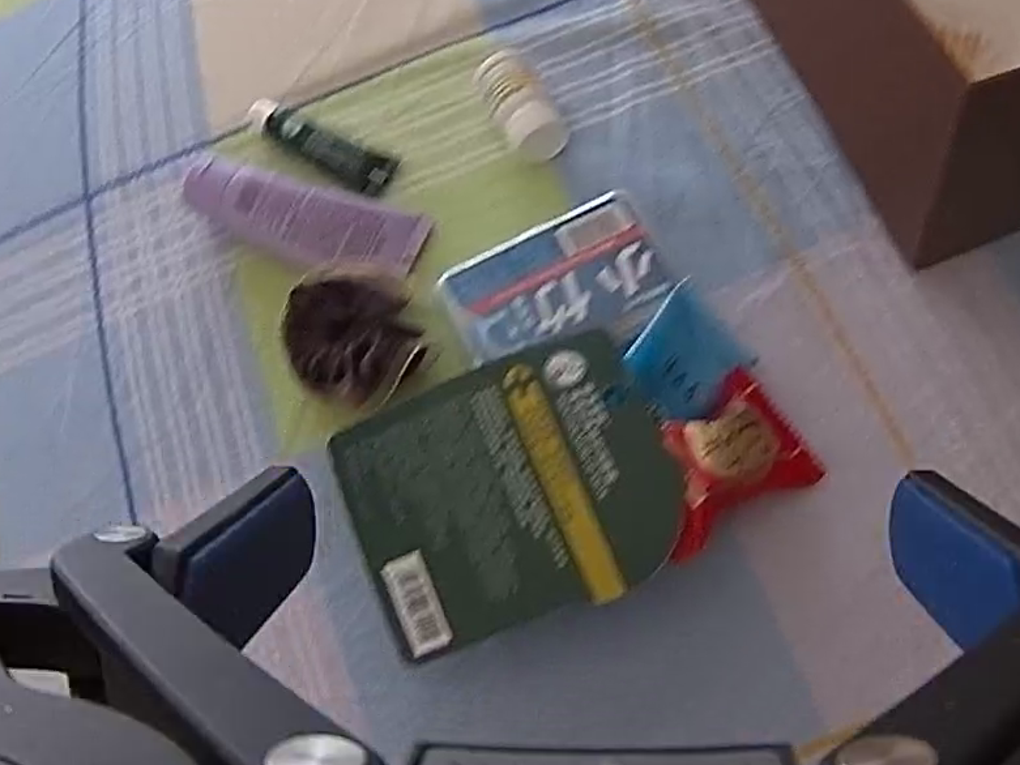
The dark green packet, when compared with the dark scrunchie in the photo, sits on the right.
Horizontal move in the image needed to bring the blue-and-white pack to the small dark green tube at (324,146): left.
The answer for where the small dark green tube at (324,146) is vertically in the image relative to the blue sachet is up.
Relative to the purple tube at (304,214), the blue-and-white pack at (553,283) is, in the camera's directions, 0.108 m to the right, 0.027 m down and 0.042 m back.
